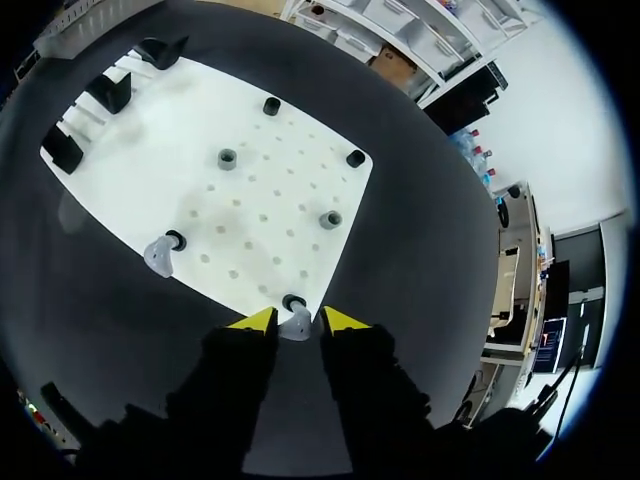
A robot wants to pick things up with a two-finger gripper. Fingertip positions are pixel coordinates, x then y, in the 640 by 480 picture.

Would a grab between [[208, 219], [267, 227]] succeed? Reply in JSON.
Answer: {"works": false, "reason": "misses"}

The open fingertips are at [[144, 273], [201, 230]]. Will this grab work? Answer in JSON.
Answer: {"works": true}

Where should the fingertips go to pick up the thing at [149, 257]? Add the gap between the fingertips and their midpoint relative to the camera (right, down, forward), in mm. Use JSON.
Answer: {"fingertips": [[143, 244], [199, 260]], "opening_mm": 36, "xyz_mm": [-77, 11, 101]}

